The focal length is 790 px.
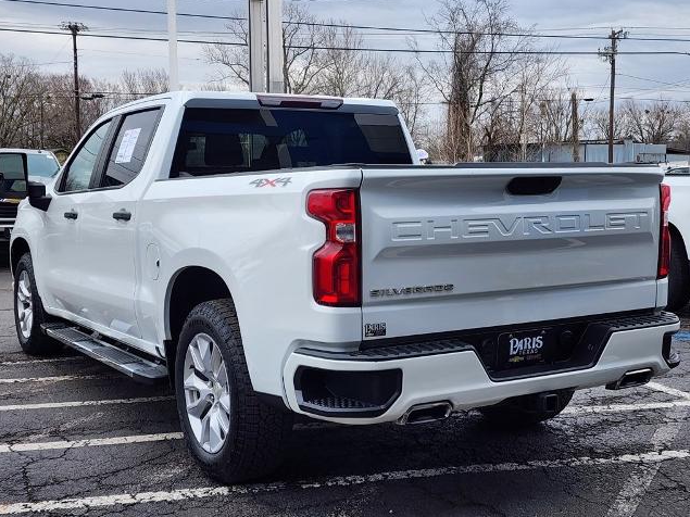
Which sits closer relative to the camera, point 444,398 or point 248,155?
point 444,398

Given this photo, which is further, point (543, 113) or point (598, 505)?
point (543, 113)

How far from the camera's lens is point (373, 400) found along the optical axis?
10.2 feet

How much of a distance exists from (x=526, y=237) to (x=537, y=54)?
45.1 meters

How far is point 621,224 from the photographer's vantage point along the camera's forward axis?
3782mm

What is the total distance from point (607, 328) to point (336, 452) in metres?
1.63

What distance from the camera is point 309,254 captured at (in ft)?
10.3

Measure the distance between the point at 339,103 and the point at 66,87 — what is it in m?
61.3

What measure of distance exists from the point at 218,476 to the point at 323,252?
4.52 feet

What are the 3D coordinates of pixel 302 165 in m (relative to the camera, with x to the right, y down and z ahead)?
(-0.28, -0.62, 5.21)

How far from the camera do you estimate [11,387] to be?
5.89 metres

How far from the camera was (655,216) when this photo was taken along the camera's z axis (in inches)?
155

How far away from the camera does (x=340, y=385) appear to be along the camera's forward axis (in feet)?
10.4

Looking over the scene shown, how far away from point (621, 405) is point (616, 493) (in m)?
1.66

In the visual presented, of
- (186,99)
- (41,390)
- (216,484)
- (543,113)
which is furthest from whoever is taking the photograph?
(543,113)

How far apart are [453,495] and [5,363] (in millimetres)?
4495

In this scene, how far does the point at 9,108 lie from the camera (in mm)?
54813

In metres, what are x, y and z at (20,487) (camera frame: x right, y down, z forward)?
(-1.62, 1.14, 3.91)

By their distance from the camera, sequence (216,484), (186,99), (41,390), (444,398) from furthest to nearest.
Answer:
(41,390) → (186,99) → (216,484) → (444,398)

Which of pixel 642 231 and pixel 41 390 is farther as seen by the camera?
pixel 41 390

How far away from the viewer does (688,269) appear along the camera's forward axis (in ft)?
26.2

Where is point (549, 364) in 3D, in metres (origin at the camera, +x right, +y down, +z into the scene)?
(0.95, 0.49, 3.65)

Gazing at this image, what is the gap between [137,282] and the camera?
454cm
